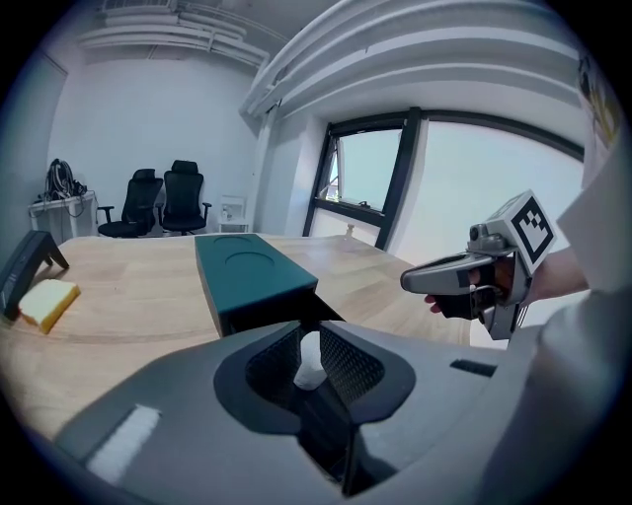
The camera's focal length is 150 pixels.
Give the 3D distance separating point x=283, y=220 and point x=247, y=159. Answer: Around 131.1 cm, point to point.
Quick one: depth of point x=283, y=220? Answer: 161.9 cm, roughly.
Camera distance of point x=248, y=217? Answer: Close to 196.3 cm.
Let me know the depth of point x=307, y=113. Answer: Close to 123.3 cm.
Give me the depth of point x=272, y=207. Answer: Roughly 188.9 cm from the viewpoint.
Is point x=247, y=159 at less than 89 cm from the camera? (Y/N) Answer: N
